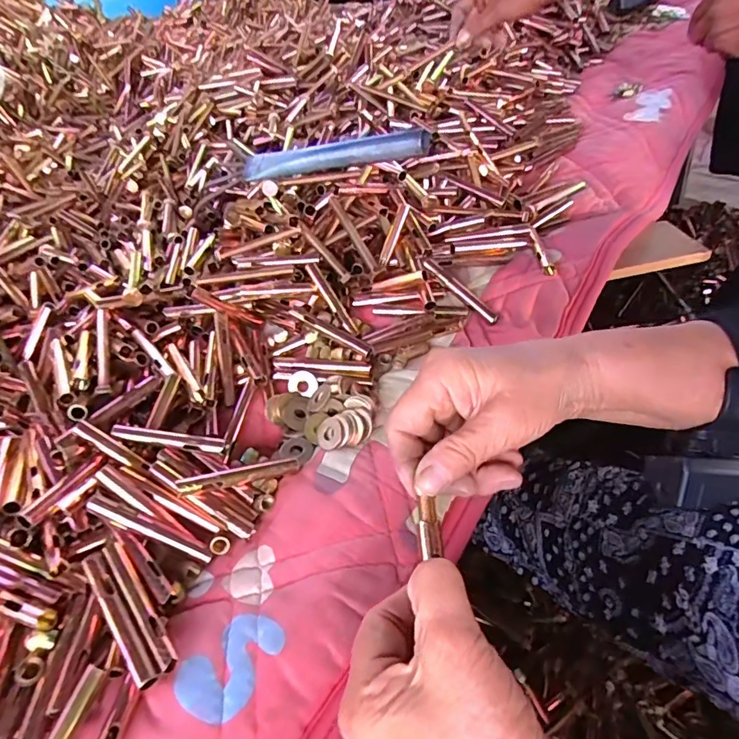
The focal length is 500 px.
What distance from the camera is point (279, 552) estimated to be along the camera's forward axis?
317mm

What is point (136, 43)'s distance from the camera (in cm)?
111.3

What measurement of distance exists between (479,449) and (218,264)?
0.367m

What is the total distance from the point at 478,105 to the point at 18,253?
2.044 ft

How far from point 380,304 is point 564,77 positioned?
0.635 meters

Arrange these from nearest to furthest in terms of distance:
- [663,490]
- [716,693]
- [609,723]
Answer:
[663,490], [716,693], [609,723]

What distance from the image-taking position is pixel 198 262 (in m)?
0.522

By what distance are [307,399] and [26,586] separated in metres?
0.216

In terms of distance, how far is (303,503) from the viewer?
0.336 metres

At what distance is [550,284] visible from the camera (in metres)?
0.443

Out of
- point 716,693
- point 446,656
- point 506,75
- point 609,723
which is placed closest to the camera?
point 446,656

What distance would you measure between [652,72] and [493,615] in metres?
0.859

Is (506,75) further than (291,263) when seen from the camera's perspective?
Yes

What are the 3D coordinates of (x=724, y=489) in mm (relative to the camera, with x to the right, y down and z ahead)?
(194, 66, 271)

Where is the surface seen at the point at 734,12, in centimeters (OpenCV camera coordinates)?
(42.5, -41.6, 57.8)

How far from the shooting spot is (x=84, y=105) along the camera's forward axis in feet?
3.577

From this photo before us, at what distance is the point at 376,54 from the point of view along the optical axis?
2.658 ft

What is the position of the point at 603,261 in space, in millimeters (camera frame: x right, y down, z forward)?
(217, -100, 459)

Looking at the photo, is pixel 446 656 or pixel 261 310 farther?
pixel 261 310

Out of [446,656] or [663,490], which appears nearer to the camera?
[446,656]

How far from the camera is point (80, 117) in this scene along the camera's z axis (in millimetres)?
1063

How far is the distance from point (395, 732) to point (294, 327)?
12.74 inches

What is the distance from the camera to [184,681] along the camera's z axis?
263 mm
